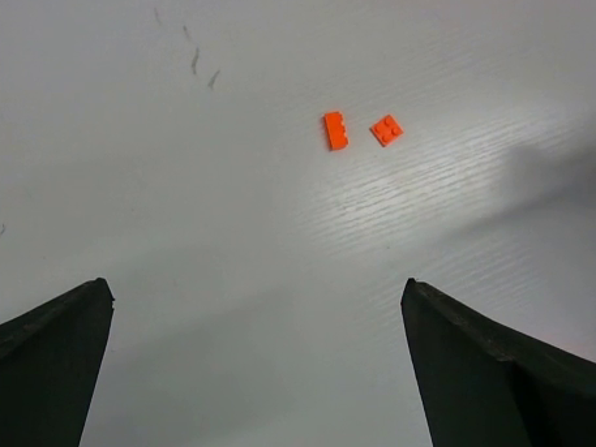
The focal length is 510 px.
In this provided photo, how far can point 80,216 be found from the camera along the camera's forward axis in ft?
1.079

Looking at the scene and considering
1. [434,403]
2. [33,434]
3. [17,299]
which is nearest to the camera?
[33,434]

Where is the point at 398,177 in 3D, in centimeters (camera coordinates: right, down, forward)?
(6.6, -3.0, 34.3)

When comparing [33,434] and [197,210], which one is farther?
[197,210]

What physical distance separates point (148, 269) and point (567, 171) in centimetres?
28.9

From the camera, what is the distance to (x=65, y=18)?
1.095 ft

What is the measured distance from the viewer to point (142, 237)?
0.331m

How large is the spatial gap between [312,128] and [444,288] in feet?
0.452

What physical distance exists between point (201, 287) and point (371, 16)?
214mm

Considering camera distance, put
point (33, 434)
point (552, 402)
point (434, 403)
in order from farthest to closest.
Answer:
point (434, 403) → point (33, 434) → point (552, 402)

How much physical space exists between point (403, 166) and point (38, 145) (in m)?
0.242

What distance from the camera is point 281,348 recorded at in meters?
0.334

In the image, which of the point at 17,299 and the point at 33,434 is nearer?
the point at 33,434

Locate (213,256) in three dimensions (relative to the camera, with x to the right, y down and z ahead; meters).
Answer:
(-0.056, 0.021, 0.333)

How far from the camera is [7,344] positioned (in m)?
0.093

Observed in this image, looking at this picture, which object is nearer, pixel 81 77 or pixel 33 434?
pixel 33 434

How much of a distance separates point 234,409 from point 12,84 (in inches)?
10.24

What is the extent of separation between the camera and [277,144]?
33.9 centimetres

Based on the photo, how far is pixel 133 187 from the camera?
33.2 centimetres

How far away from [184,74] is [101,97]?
0.187ft

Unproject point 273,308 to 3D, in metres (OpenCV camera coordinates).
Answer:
(-0.017, 0.056, 0.335)

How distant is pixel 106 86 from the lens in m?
0.334

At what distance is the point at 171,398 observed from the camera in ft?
1.075
